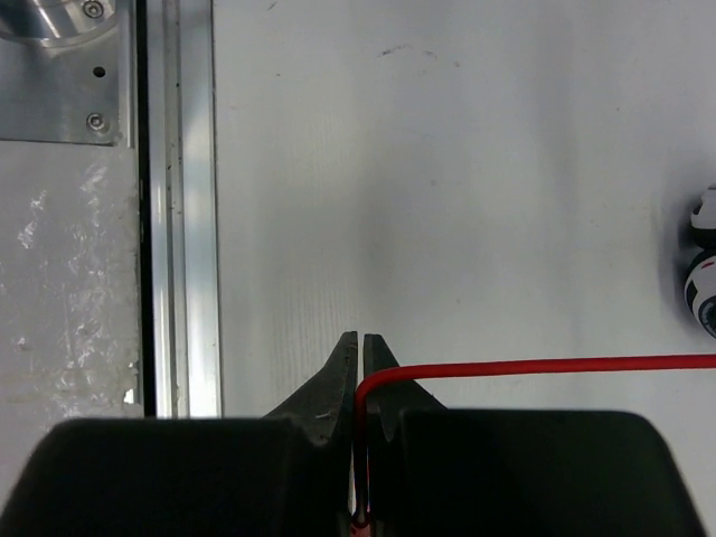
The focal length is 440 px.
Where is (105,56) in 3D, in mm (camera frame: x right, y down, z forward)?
(-143, -119, 241)

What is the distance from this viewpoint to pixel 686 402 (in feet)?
1.24

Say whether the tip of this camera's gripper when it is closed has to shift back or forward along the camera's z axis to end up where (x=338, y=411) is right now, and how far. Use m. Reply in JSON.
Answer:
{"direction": "back", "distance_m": 0.066}

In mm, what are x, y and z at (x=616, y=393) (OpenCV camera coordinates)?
(207, 99, 356)

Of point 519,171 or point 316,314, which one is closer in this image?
point 316,314

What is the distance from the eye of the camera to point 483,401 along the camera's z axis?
0.32 meters

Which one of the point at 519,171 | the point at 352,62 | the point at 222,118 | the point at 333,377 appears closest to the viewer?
the point at 333,377

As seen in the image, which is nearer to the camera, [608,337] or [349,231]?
[349,231]

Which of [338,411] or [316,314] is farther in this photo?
[316,314]

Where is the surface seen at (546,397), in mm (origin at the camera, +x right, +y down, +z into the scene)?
(140, 96, 334)

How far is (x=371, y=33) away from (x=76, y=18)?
0.581 ft

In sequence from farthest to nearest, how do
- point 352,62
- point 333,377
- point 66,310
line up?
point 352,62 → point 66,310 → point 333,377

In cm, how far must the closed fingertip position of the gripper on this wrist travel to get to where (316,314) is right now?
13.8

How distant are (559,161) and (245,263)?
0.26 meters

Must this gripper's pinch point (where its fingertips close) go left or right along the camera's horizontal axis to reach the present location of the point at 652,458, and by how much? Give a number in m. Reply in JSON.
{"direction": "right", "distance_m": 0.023}

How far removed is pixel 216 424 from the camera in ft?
0.11

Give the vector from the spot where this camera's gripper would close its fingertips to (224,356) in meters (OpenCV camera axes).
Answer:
(-0.082, 0.028, 0.117)

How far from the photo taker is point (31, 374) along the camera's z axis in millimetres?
230

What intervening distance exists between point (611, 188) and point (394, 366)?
0.33 meters

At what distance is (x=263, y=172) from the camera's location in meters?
0.28

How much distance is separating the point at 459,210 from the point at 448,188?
0.02 metres

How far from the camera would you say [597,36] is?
1.196 ft

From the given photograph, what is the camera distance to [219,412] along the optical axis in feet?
0.86

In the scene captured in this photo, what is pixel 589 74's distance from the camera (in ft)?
1.18

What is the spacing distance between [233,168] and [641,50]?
0.36 metres

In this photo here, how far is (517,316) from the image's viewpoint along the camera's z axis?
0.33 m

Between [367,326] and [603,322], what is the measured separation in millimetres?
201
